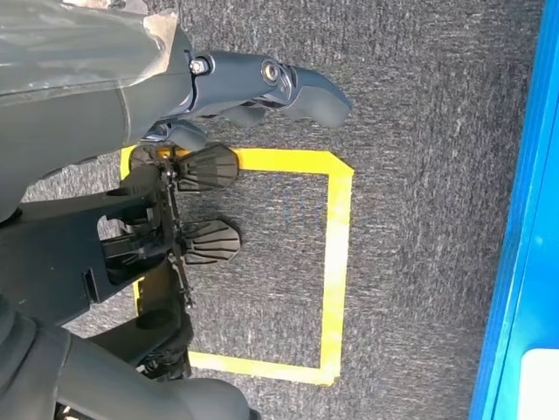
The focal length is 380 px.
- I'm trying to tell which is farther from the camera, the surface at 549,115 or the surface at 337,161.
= surface at 337,161
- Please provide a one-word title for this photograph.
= Robotics
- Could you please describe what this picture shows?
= The picture shows dark robotic hand and gripper parts on the left above a grey textured surface marked with a yellow outline, with a bright blue object along the right edge.
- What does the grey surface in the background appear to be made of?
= The grey surface appears to be made of carpet-like woven fabric.
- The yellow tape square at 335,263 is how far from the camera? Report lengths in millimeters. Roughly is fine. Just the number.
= 752
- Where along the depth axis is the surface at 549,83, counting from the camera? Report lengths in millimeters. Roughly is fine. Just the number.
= 397
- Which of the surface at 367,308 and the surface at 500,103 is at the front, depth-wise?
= surface at 500,103
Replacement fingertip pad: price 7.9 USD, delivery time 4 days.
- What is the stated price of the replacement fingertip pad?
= The stated price of the replacement fingertip pad is 7.9 USD.
